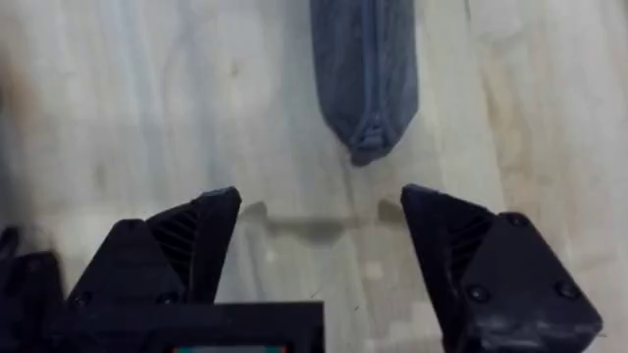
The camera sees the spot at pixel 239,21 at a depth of 0.309 meters.
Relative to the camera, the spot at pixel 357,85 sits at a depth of 0.236 meters.
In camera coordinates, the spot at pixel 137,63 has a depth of 0.305 meters.
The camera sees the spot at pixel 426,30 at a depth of 0.315 meters.
